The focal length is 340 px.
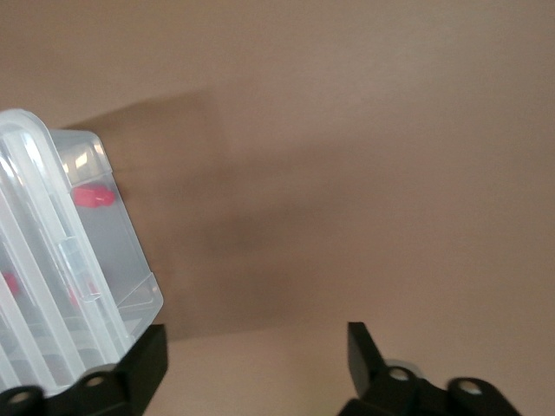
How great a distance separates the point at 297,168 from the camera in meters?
0.51

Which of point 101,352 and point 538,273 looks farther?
point 538,273

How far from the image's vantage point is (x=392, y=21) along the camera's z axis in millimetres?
436

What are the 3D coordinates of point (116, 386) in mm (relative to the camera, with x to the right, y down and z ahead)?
(-52, 56, 105)

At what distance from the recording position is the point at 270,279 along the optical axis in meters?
0.57

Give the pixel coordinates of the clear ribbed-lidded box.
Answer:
(62, 261)

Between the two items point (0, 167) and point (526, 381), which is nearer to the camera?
point (0, 167)

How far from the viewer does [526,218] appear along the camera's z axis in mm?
481

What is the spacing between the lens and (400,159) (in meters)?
0.48

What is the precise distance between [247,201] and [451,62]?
13.66 inches

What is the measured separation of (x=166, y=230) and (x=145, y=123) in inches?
7.14

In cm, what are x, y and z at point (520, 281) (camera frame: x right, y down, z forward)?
(36.9, 11.0, 50.8)

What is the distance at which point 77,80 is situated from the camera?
20.66 inches

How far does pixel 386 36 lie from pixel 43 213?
48.4 cm

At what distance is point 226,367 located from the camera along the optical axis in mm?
644

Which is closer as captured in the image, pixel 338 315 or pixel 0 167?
pixel 0 167

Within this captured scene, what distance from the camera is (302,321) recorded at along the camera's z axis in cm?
58.9

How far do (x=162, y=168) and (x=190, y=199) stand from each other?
6.7cm
